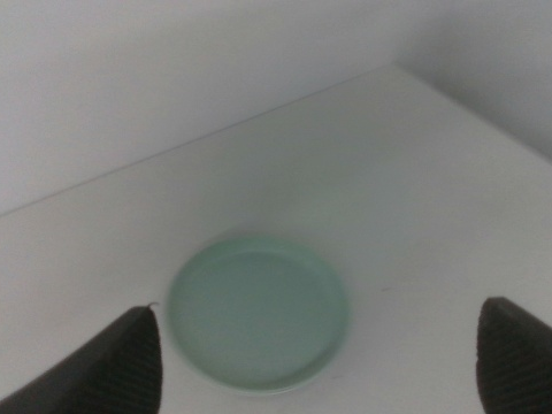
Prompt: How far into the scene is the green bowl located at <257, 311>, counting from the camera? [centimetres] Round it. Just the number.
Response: 56

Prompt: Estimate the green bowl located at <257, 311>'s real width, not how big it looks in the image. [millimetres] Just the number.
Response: 192

